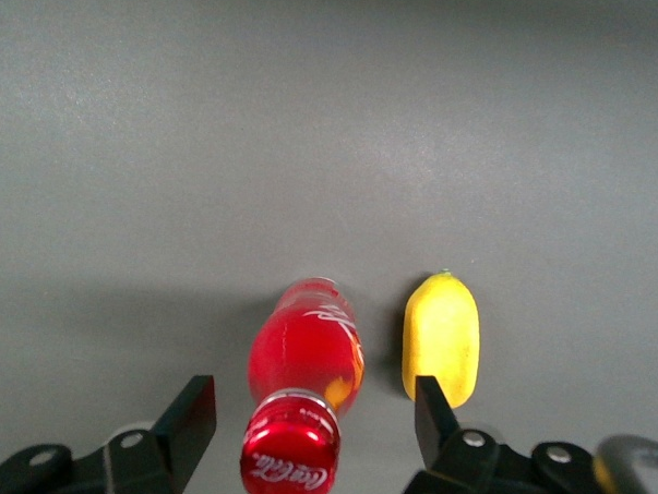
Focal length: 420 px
what's the real distance the spot at pixel (282,9) to the spot at pixel (188,128)
Round it. Tell me briefly.
Answer:
~0.10 m
Compute the norm of the vector from the spot at pixel (272,297) to the spot at pixel (307,31). Round it. Tell me briefly.
Answer:
I'd say 0.18 m.
How much more remote from the camera is the spot at pixel (307,31) than the spot at pixel (188,390)? Round it. Tell me briefly.
Answer:
Something like 0.15 m.
Estimate how far the spot at pixel (206,484) lies from the spot at pixel (439,57) in the physical scene. Round it. Tell me briefly.
Answer:
My estimate is 0.34 m.
Where along the depth axis is the spot at pixel (282,9), counting from the camera? Round it. Tell me briefly.
Answer:
Its depth is about 0.28 m.
What's the depth to the spot at pixel (439,57)? Round it. Tell me briefly.
Answer:
0.28 m from the camera.
distance from camera to the spot at pixel (188,128)? Round it. Tell me briefly.
Answer:
0.28 m from the camera.
depth of the spot at pixel (206,484)
Round it. Tell me briefly.
Answer:
The spot at pixel (206,484) sits about 0.30 m away.
